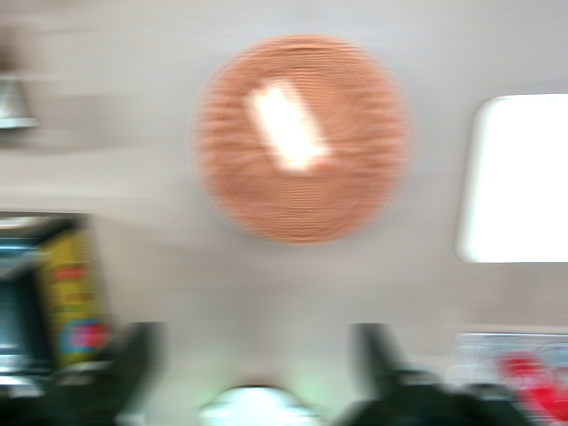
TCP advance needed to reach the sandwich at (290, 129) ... 12 in
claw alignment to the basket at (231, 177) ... 3 in to the left / 2 in up
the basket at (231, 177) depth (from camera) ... 21 in
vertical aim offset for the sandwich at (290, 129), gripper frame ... 5 in up
